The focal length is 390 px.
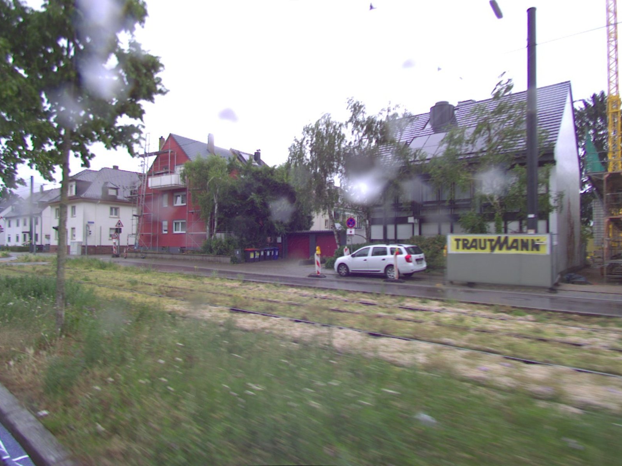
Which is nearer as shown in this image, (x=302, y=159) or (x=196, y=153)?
(x=302, y=159)

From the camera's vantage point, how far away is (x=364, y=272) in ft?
59.6

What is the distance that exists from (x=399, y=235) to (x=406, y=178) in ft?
15.3

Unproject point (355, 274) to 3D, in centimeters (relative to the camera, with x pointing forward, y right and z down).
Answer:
(1857, 210, 192)

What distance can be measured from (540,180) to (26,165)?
18.7m

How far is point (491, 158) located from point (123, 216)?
46628 millimetres

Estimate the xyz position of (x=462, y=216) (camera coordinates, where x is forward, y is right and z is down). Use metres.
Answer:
(22.88, 8.75, -0.92)

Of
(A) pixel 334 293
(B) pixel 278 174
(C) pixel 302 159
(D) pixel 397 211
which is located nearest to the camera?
(A) pixel 334 293

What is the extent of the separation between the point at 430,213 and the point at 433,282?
9.26 m

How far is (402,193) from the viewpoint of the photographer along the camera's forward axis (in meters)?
20.9

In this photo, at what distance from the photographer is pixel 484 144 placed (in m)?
18.6

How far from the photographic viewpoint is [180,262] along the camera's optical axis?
32.9 m

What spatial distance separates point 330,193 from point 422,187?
19.4ft

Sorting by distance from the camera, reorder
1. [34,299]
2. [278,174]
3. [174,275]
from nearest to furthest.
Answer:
[34,299] → [174,275] → [278,174]

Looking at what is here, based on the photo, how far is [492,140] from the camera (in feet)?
59.4

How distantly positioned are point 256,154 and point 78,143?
44.2 m

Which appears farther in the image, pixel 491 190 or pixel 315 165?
pixel 315 165

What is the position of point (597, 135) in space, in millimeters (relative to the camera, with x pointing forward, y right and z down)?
(50153, 36003, -11936)

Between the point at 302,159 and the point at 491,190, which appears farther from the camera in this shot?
the point at 302,159

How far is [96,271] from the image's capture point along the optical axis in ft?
72.8

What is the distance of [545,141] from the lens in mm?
18027

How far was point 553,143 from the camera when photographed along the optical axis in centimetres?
1792

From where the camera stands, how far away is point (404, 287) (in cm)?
1566
